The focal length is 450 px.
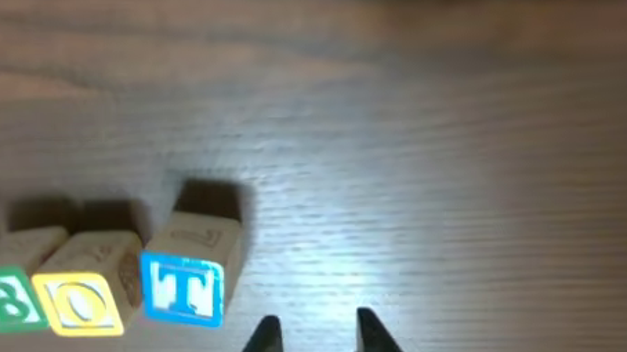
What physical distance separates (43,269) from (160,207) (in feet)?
0.157

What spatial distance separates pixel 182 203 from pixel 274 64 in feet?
0.224

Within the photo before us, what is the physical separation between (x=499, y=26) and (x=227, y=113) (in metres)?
0.096

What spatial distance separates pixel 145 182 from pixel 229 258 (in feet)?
0.158

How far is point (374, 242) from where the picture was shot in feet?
0.590

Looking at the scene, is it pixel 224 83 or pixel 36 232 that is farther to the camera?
pixel 36 232

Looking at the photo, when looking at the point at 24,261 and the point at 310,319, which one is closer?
the point at 24,261

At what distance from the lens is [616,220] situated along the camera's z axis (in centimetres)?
16.7

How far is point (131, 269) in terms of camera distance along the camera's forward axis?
0.176 metres

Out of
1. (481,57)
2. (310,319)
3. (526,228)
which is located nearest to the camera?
(481,57)

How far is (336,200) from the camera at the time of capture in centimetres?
17.4

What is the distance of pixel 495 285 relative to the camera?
0.600ft

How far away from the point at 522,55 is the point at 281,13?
8.0cm

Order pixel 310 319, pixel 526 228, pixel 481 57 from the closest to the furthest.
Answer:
pixel 481 57 → pixel 526 228 → pixel 310 319

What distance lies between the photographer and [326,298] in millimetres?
193

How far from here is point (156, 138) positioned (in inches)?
6.69

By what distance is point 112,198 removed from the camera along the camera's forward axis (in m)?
0.182

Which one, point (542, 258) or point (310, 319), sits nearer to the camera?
point (542, 258)

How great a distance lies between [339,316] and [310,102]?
0.315 feet

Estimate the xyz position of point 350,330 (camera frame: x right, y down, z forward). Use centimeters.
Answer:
(1.6, 6.9, 19.9)

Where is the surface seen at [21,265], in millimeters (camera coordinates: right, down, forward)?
(-109, 34, 164)

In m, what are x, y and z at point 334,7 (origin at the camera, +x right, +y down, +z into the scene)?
(0.007, -0.054, 0.146)

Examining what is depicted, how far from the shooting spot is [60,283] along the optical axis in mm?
162
